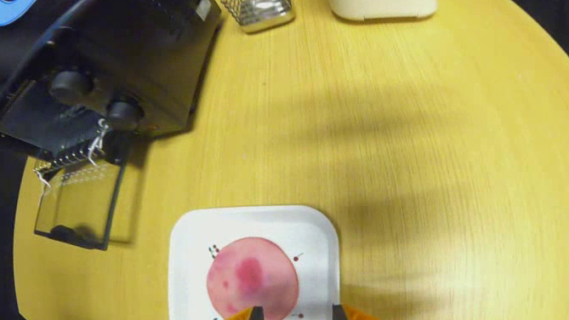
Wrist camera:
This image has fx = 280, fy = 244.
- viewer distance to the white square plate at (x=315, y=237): 20.3 cm.
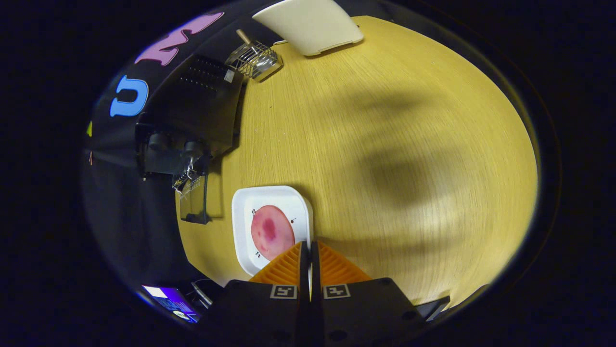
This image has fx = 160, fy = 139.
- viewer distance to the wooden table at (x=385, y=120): 13.1 cm.
